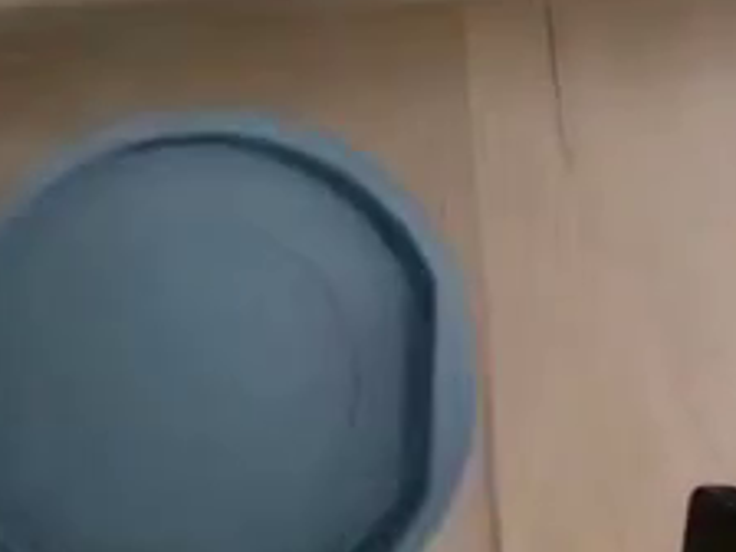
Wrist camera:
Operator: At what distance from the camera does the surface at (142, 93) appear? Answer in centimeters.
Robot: 14.9 centimetres.
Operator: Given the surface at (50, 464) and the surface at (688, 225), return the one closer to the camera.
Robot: The nearer one is the surface at (50, 464).
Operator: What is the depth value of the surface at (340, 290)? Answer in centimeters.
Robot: Roughly 12.7 centimetres from the viewpoint.
